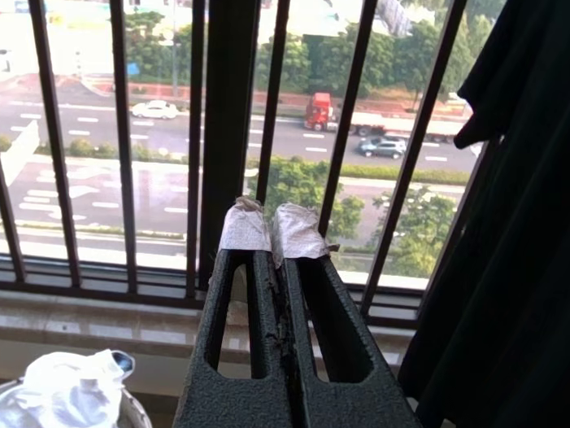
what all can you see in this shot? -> there's a black gripper with white-wrapped tips, a barred window, dark fabric on the right, a crumpled white item at the lower left, and a road with vehicles and trees outside.
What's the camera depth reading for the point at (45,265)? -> 124.9 centimeters.
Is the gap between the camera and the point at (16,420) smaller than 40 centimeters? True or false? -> False.
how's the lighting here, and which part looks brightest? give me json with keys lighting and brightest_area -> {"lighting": "daylight from outside, darker indoors", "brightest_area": "the view outside"}
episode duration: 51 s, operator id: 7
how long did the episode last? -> the episode lasted 51 seconds.
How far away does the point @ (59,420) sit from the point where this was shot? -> 76.2 centimeters.
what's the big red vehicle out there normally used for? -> hauling cargo by road
